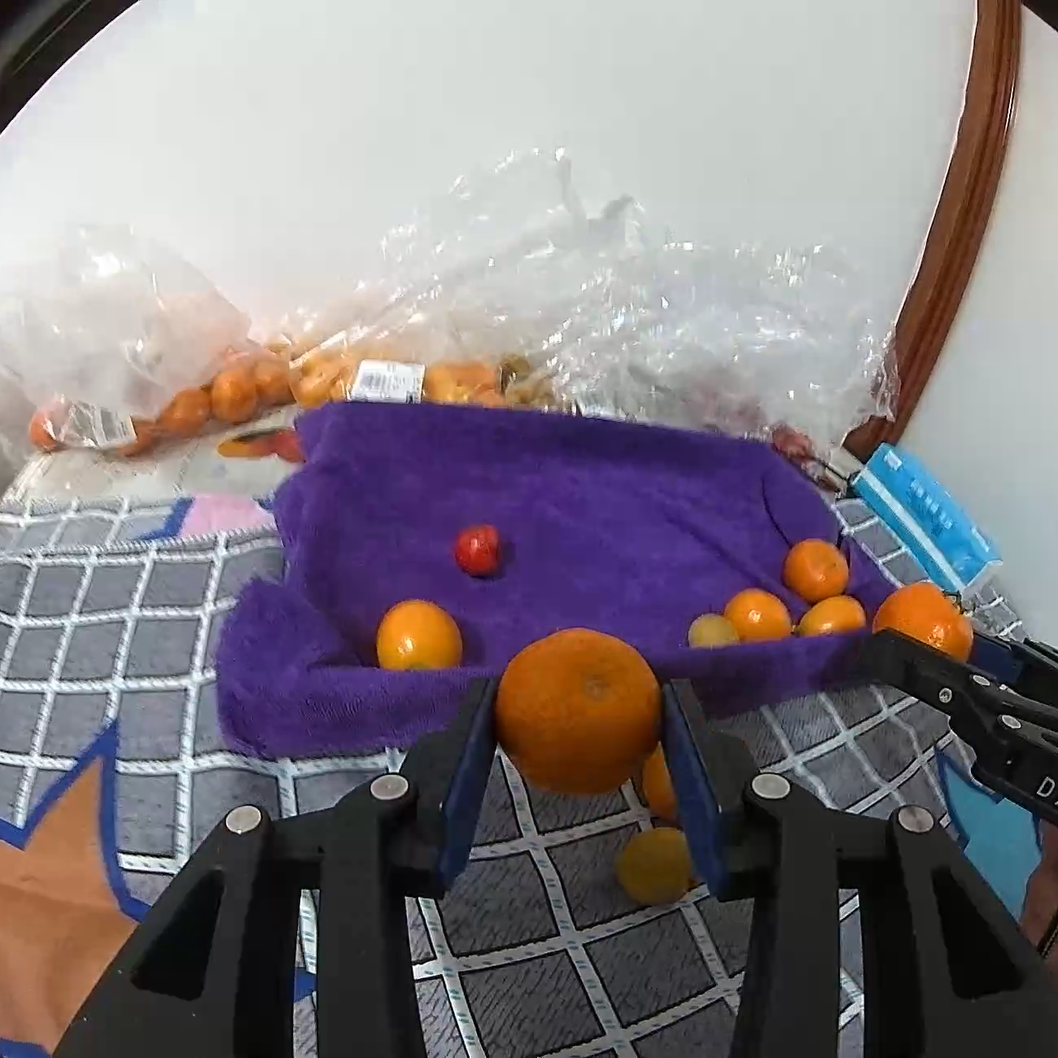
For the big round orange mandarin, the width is 3.7 cm.
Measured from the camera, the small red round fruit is 22.8 cm away.
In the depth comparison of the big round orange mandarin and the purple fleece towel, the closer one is the big round orange mandarin.
